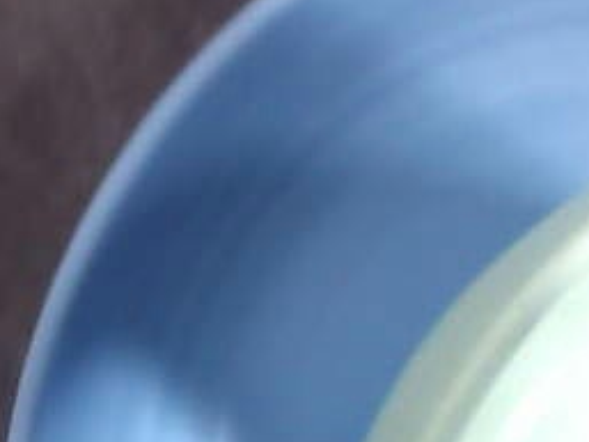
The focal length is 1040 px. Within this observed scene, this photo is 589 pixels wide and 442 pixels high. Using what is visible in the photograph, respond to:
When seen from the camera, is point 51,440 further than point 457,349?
Yes

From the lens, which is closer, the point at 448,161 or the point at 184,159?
the point at 184,159

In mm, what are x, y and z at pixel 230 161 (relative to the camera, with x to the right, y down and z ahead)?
(-9, -9, 157)

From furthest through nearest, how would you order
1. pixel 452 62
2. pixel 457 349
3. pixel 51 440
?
pixel 452 62
pixel 51 440
pixel 457 349

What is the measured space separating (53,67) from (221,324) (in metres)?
0.049

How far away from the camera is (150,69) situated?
6.80 inches

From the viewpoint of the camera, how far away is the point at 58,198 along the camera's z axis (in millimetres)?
171

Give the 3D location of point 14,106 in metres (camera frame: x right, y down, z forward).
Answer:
(-0.044, -0.018, 0.170)

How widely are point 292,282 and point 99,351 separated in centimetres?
3.4

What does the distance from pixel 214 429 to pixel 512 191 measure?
6.3 cm

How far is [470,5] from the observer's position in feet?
0.547

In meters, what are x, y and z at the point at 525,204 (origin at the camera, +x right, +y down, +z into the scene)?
(0.039, -0.003, 0.174)

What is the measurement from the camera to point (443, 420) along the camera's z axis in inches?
3.64

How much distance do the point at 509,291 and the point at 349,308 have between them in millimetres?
72

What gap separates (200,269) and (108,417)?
2.7 centimetres

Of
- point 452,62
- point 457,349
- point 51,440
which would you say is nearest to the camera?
point 457,349

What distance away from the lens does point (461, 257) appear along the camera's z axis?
0.173 metres

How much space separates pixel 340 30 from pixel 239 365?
54 mm

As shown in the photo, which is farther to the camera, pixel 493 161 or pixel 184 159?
pixel 493 161

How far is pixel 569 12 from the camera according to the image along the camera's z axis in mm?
172

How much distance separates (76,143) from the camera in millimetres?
171

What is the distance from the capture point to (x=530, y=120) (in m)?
0.174

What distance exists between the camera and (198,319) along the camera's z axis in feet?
0.529
